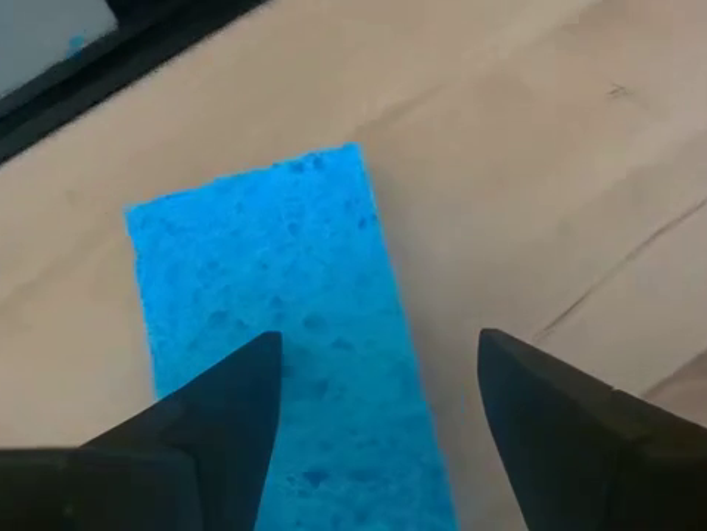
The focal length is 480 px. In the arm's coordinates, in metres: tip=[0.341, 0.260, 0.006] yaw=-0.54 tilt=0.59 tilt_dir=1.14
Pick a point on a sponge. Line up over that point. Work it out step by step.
Sponge: pixel (262, 258)
Spot straight below the gripper: (385, 349)
Gap right in the image ≈ -0.029 m
Gap up in the image ≈ 0.021 m
Image right, in the arm's axes = (cos(yaw), sin(yaw)) = (cos(-0.54), sin(-0.54)) = (0.858, -0.514)
Image up, in the arm's axes = (-sin(yaw), cos(yaw)) = (0.514, 0.858)
Move = gap right · image right + gap up · image up = -0.029 · (0.858, -0.514) + 0.021 · (0.514, 0.858) = (-0.014, 0.033) m
Target = tip + move = (0.341, 0.260) + (-0.014, 0.033) = (0.327, 0.293) m
Length of the move = √((-0.014)² + 0.033²) = 0.036 m
Lined up before moving (within 0.02 m)? 0.036 ≥ 0.02, so no
